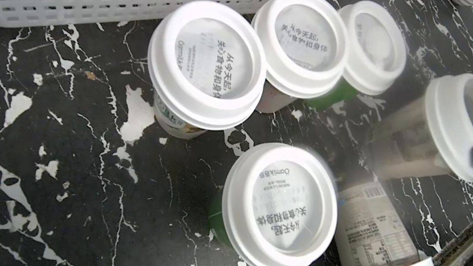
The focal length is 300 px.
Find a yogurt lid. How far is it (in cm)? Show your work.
Position in the image: (206, 56)
Opposite edges: (165, 104), (251, 27)
Apparent span = sqrt((251 - 165)**2 + (104 - 27)**2) = 115 px
Physical span ~ 7.0 cm
Depth = focal length * physical span / apparent span = 300 * 7.0 / 115 = 18.3 cm
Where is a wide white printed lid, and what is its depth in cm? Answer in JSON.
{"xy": [278, 189], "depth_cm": 17.8}
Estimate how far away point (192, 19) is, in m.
0.17
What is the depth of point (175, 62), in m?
0.16
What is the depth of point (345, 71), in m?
0.23
